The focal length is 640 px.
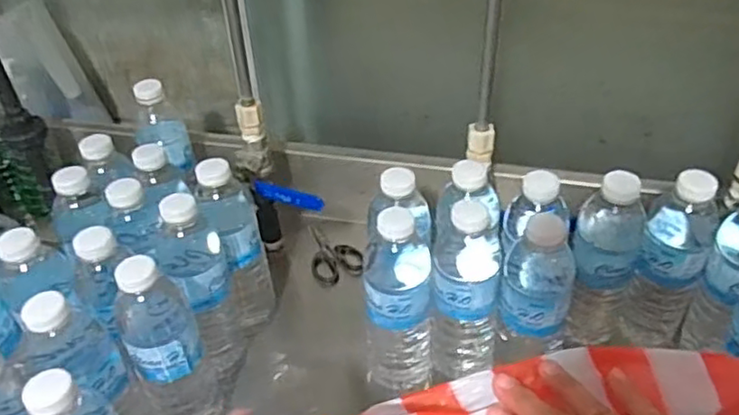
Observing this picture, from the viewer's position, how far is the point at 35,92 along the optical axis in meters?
0.869

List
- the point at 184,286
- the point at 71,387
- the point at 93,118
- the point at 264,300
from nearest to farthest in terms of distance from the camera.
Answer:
the point at 71,387 < the point at 184,286 < the point at 264,300 < the point at 93,118

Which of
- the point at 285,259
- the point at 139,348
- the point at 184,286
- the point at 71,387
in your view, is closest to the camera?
the point at 71,387

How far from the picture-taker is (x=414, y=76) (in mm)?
836

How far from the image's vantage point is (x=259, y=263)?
2.241 ft

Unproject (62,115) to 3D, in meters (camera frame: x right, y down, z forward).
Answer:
(-0.428, -0.129, 0.901)

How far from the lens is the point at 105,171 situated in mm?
656

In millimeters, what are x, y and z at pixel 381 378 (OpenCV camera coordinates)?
(12, 173, 651)

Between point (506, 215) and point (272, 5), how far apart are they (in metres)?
0.427

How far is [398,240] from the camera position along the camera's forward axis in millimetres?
539

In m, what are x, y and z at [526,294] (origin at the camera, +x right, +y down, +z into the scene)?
(0.133, 0.074, 0.548)

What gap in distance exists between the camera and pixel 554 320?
1.800 ft

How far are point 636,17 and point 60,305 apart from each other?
811 millimetres

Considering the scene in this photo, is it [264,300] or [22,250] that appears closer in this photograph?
[22,250]

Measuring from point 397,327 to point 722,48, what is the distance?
615mm

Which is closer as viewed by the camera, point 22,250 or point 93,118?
point 22,250

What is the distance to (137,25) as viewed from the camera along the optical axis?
0.922 m

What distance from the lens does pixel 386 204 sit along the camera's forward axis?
592mm

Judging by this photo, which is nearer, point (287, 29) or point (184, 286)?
point (184, 286)

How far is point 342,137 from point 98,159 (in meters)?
0.345

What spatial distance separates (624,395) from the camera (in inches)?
15.04

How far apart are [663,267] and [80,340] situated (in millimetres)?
510

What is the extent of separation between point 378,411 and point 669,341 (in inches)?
15.87
